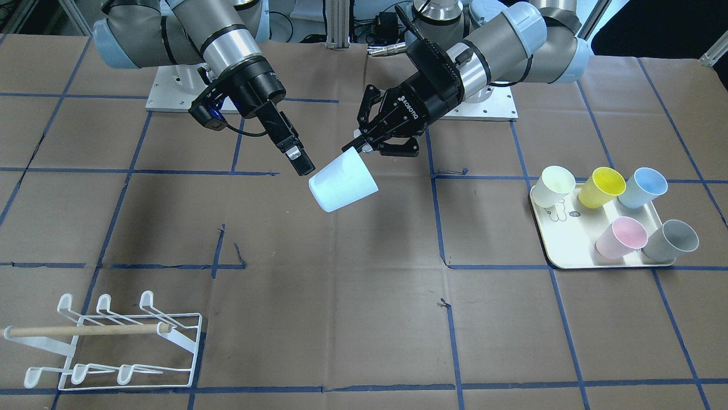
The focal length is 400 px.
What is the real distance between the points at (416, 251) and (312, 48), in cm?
71.3
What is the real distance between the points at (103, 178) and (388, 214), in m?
0.680
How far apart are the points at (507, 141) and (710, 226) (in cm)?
51.1
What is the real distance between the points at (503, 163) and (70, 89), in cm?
116.9
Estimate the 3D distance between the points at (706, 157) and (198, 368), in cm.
133.4
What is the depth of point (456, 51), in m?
0.556
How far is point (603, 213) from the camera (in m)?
0.947
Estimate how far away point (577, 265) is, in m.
0.873
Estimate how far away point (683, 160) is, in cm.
104.8
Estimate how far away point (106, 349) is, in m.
0.746
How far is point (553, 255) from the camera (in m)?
0.890
